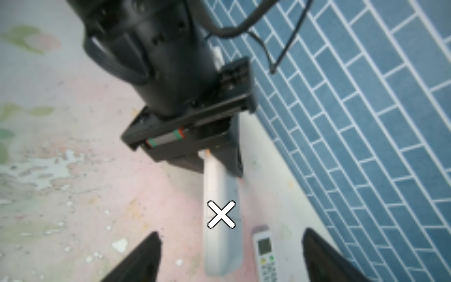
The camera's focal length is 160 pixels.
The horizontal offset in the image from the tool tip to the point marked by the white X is 5 mm to the left.
